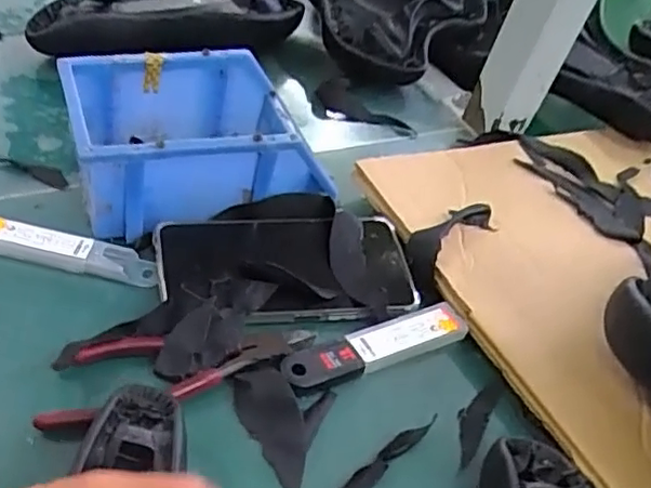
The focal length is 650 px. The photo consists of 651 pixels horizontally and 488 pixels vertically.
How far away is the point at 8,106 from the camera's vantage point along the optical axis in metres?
0.524

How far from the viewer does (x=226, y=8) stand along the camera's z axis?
2.139ft

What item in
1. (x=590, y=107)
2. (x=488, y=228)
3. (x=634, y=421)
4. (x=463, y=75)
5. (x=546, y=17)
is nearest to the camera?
(x=634, y=421)

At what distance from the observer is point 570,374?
1.382 feet

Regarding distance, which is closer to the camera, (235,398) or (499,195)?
(235,398)

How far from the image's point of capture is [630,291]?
40.0 cm

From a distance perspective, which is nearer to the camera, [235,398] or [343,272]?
[235,398]

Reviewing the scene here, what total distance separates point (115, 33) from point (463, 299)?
39.3 centimetres

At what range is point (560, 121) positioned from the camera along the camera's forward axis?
66.3cm

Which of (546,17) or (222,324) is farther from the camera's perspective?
(546,17)

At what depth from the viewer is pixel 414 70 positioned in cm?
65.6

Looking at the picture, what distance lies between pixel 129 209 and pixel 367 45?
0.315 m

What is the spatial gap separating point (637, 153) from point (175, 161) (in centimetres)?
41.9

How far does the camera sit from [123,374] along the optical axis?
35.6cm

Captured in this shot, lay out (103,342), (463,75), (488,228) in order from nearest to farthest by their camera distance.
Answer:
(103,342)
(488,228)
(463,75)

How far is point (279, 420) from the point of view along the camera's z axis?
13.71 inches

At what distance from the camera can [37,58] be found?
591 millimetres

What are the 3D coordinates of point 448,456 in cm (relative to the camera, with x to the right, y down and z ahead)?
(6.7, 12.0, 37.0)

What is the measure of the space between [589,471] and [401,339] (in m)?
0.122

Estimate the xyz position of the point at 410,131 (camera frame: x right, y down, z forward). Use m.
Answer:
(0.067, -0.093, 0.602)

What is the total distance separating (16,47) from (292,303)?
0.405 metres

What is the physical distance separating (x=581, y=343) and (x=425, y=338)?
0.098m

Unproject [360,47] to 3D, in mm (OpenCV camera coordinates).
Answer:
(26, -177, 646)
